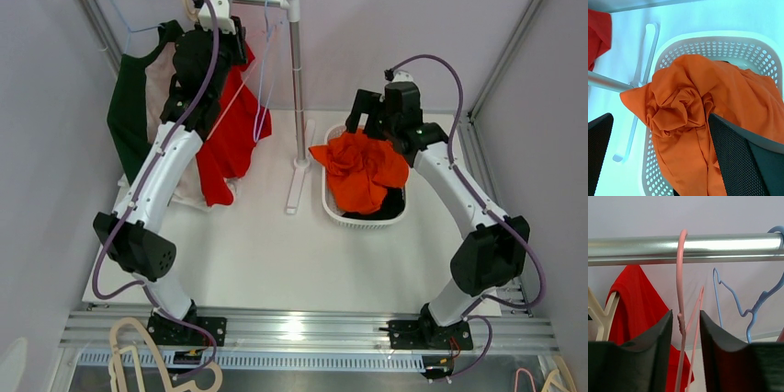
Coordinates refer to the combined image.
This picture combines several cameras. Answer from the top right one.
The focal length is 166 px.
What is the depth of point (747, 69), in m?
0.292
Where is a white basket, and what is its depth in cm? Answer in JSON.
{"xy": [723, 44], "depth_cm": 32.2}
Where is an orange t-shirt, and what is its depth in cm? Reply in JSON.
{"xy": [694, 116], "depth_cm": 29.7}
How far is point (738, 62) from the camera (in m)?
0.360
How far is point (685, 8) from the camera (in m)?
0.430
